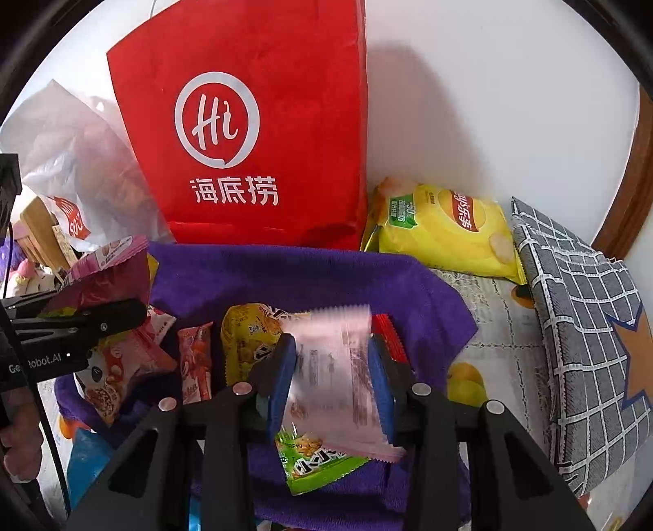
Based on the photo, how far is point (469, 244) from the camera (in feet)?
0.724

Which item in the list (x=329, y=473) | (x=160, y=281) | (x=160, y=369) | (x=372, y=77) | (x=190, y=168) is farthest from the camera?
(x=160, y=281)

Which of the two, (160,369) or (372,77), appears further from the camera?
(372,77)

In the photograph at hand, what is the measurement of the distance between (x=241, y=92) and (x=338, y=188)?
0.332 feet

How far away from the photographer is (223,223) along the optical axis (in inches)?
8.95

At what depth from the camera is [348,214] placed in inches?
7.63

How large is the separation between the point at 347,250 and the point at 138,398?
233 mm

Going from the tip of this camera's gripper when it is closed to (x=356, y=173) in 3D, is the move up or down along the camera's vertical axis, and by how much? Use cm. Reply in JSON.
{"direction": "up", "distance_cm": 11.0}

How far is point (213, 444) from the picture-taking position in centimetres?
5.0

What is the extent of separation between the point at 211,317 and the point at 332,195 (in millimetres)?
152

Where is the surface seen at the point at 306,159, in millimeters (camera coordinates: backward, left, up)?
(-162, 18, 83)

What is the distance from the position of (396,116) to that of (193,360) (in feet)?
1.012

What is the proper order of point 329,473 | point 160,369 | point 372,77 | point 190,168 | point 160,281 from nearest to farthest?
1. point 329,473
2. point 160,369
3. point 190,168
4. point 372,77
5. point 160,281

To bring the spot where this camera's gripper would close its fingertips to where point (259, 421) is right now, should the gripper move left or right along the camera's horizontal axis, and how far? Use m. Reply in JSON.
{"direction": "left", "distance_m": 0.024}

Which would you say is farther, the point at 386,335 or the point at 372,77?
the point at 372,77

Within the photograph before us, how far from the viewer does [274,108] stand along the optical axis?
5.33 inches

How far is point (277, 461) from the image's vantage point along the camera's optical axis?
5.23 inches

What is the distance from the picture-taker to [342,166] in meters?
0.162

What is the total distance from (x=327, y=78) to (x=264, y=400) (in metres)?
0.165

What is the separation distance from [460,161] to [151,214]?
395 millimetres

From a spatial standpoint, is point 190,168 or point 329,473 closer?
point 329,473

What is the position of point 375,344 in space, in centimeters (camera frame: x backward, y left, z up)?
(-10.3, -1.8, -2.8)

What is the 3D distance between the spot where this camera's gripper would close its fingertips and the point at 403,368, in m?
0.047

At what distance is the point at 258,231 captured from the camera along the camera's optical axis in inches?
8.82

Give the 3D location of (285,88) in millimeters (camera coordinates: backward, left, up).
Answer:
(-123, 29, 120)

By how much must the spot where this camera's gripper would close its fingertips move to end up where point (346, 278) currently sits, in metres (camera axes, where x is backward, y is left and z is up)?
(-0.089, -0.011, 0.036)

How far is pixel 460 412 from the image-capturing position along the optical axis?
2.64 inches
